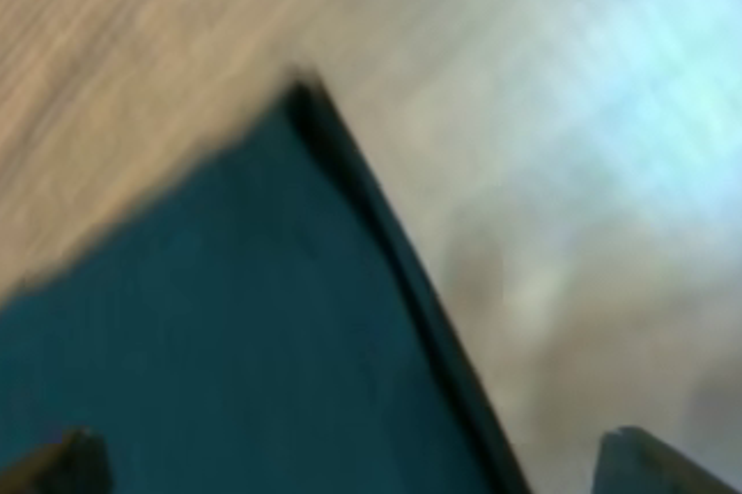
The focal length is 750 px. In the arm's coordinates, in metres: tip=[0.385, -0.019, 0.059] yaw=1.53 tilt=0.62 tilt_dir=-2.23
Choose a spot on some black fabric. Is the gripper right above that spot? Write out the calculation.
Black fabric: at (242, 343)
Where the gripper would land: (518, 338)
Gap right in the image ≈ -0.074 m
Gap up in the image ≈ -0.013 m
Image right, in the arm's axes = (cos(yaw), sin(yaw)) = (cos(1.53), sin(1.53)) = (0.041, 0.999)
Image up, in the arm's axes = (-sin(yaw), cos(yaw)) = (-0.999, 0.041)
Move = gap right * image right + gap up * image up = -0.074 * (0.041, 0.999) + (-0.013) * (-0.999, 0.041) = (0.010, -0.074) m
Target = tip + move = (0.385, -0.019) + (0.010, -0.074) = (0.395, -0.093) m
Distance to move = sqrt(0.010^2 + (-0.074)^2) = 0.075 m
Lined up (within 0.02 m)? 0.075 >= 0.02, so no
